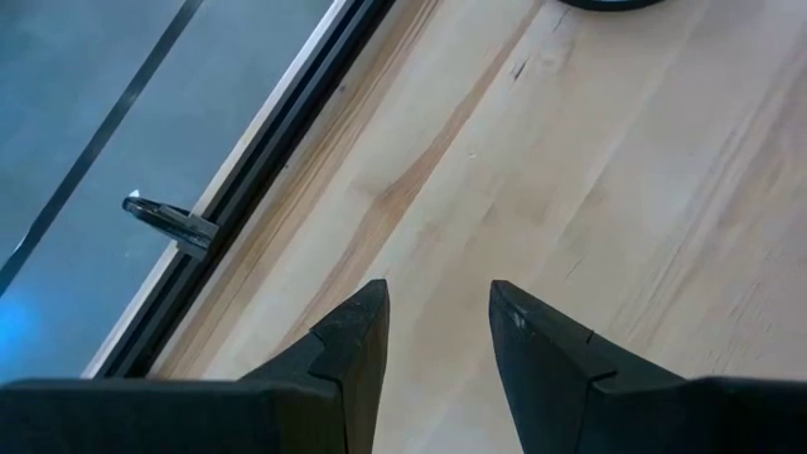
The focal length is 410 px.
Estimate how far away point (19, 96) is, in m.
1.642
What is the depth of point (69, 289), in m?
1.401
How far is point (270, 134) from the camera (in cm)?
28.3
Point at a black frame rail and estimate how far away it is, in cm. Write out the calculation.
Position in the image: (318, 80)
Edges: (227, 177), (260, 198)
Span in pixels = √((260 − 227)² + (198 − 177)²) = 39 px
Physical span ≈ 2.6 cm
Depth = focal length × physical span ÷ span in pixels = 410 × 2.6 ÷ 39 = 27.3 cm
